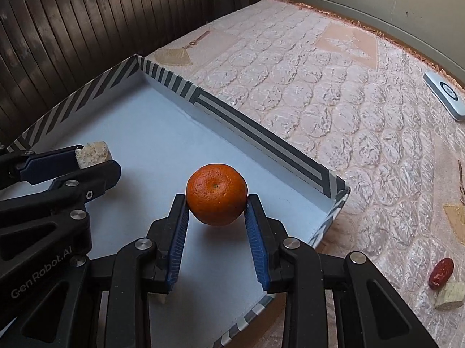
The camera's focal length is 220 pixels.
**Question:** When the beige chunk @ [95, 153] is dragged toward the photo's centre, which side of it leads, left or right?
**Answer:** right

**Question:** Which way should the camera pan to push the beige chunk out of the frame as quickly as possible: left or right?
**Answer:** right

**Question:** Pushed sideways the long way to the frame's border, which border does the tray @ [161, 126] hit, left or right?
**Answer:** right

